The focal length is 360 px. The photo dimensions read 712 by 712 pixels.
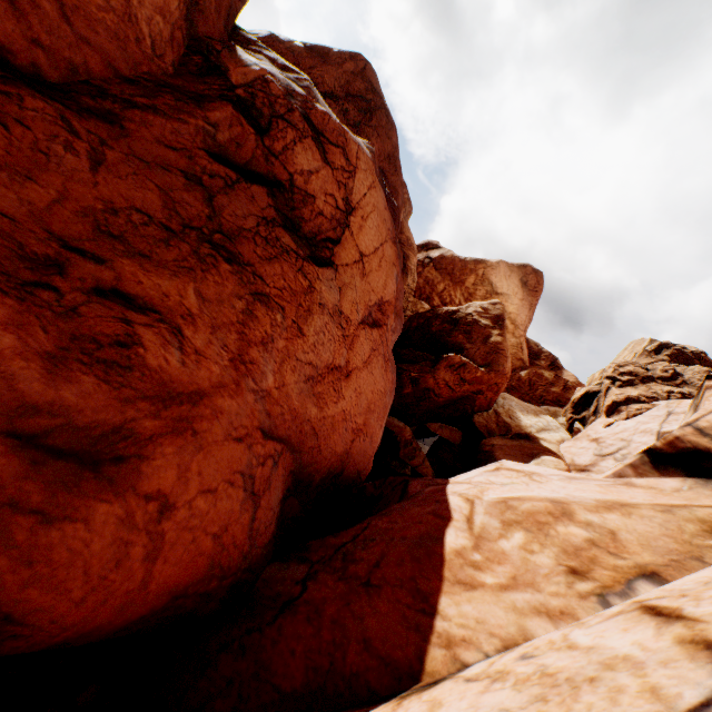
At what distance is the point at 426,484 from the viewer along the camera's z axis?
33.0 feet

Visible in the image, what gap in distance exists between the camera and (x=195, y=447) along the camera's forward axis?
5480 mm

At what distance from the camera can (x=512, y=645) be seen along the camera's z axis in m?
5.23

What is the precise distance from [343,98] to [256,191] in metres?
26.4

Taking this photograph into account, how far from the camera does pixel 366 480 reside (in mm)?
18406

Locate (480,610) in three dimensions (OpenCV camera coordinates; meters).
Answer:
(2.02, 4.15, 5.81)

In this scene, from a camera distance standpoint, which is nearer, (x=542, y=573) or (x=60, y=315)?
(x=60, y=315)

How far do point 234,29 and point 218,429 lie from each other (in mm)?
15543

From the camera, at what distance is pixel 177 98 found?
9.43 metres

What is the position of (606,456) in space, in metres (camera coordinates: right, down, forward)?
(16.66, 6.69, 23.64)

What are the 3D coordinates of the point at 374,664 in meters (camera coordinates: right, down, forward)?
(0.28, 4.79, 5.52)

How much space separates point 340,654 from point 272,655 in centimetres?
128

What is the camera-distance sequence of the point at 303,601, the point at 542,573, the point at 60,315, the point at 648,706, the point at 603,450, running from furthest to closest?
the point at 603,450, the point at 303,601, the point at 542,573, the point at 60,315, the point at 648,706

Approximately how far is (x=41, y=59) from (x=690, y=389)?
1543 inches

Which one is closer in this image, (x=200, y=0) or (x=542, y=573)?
(x=542, y=573)

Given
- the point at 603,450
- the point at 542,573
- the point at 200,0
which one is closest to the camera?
the point at 542,573

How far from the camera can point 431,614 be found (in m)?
5.92

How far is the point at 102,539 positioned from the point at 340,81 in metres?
37.5

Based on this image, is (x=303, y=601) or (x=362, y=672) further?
(x=303, y=601)

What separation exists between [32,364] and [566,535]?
878 cm

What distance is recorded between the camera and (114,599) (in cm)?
473

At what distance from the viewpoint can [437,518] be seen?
7613 mm

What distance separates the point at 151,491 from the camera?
4.98m
